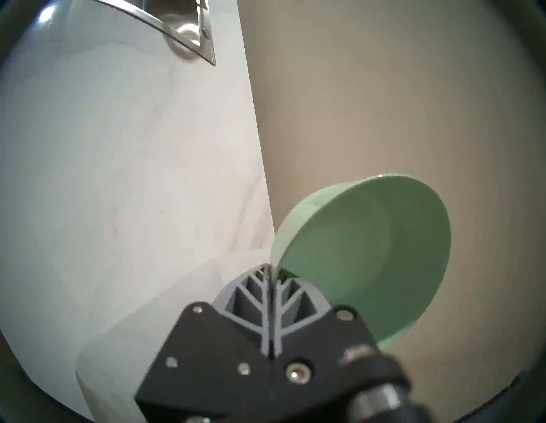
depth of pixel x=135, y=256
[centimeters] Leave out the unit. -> 29.0
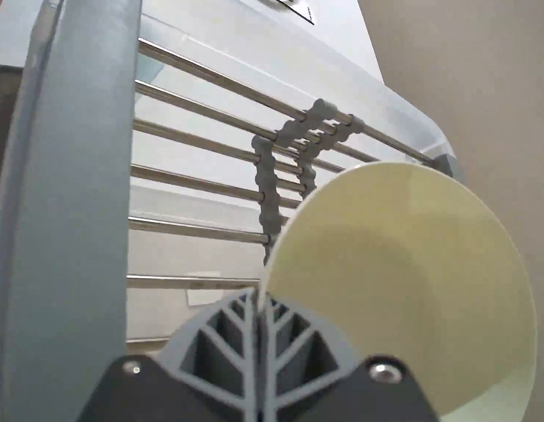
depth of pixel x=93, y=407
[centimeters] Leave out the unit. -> 6.4
